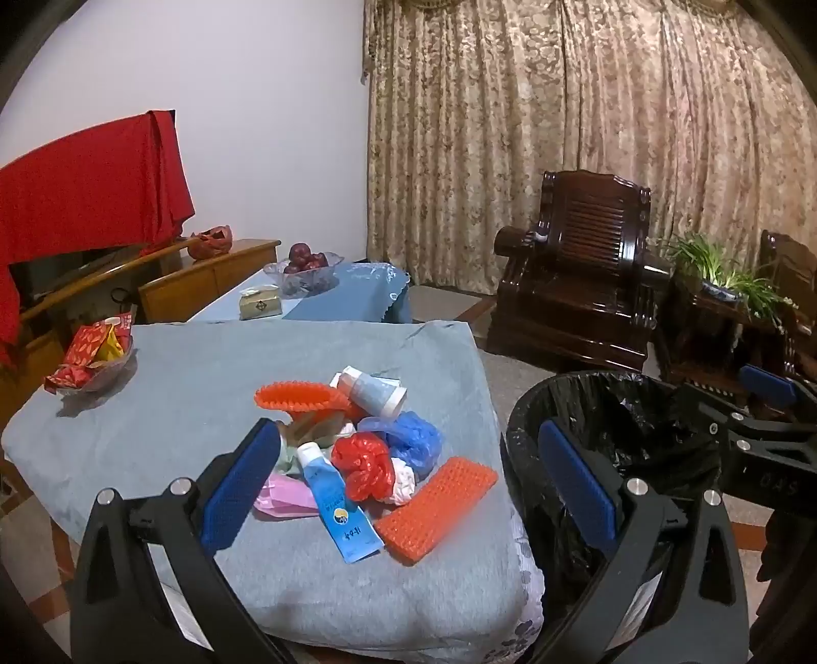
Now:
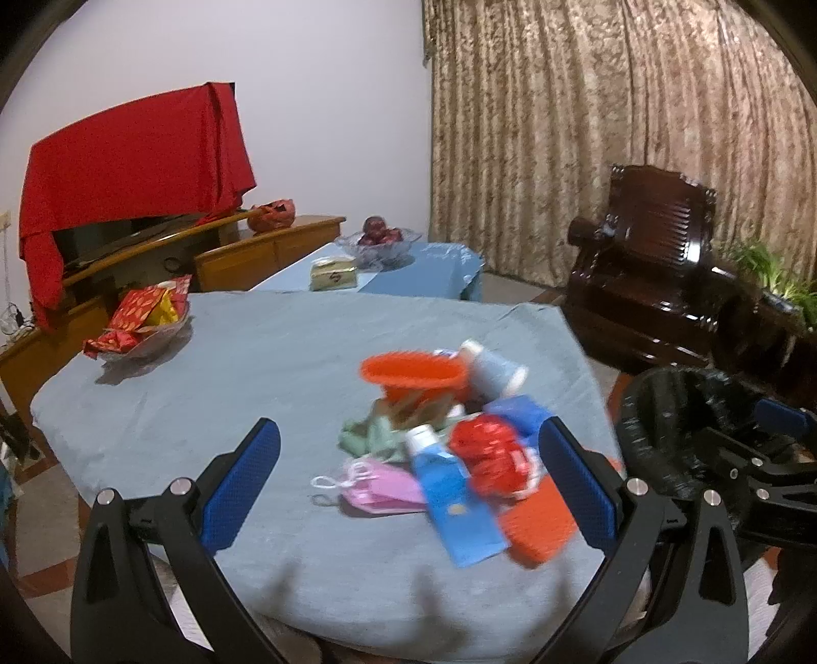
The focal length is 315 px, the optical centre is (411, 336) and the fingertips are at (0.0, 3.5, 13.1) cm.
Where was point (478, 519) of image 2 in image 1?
[358, 522]
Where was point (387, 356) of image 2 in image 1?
[274, 385]
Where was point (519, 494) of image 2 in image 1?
[390, 500]
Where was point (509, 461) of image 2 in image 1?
[379, 472]
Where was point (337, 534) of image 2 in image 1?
[252, 534]
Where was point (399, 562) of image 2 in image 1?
[298, 556]
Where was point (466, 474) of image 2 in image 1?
[344, 483]
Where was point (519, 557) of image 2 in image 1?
[396, 555]
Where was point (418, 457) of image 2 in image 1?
[306, 469]
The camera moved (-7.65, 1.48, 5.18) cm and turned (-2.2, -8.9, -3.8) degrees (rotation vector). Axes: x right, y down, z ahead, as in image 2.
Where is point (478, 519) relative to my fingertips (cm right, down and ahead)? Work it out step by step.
Match in image 1: (358, 522)
Lens distortion: too large to triangulate
Depth ≈ 22.4 cm
Right of the camera ≈ 5.5 cm
Down from the camera ≈ 15.1 cm
Offset = (right, down, depth) − fingertips = (5.5, 15.1, 22.4) − (0.0, 3.5, 13.1) = (5.5, 11.6, 9.3) cm
Between the fingers? no
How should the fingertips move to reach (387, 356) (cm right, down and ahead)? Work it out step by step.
Match in image 1: (274, 385)
Lens distortion: too large to triangulate
Depth ≈ 27.4 cm
Right of the camera = (x − centre x) × depth / focal length = (387 − 411) × 27.4 / 315 = -2.1 cm
Down from the camera = (y − centre y) × depth / focal length = (356 − 336) × 27.4 / 315 = 1.7 cm
Offset = (right, down, depth) − fingertips = (-2.1, 1.7, 27.4) − (0.0, 3.5, 13.1) = (-2.1, -1.8, 14.3) cm
Between the fingers? no
